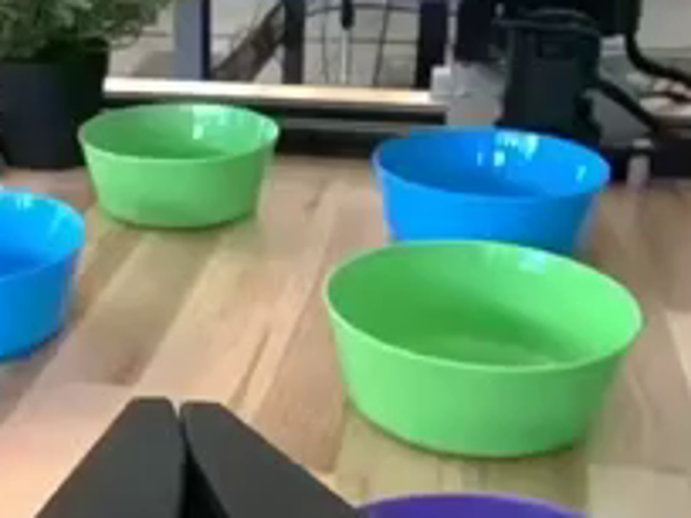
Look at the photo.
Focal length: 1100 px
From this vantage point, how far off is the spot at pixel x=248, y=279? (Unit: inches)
approx. 23 in
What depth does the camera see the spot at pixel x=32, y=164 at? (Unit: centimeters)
approx. 73 cm
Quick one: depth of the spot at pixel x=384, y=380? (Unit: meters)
approx. 0.43 m
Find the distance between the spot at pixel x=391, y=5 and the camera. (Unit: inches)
approx. 71 in
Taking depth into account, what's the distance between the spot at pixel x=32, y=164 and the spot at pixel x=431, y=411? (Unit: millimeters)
approx. 410 mm
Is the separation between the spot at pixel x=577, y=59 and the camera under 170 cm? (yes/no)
yes
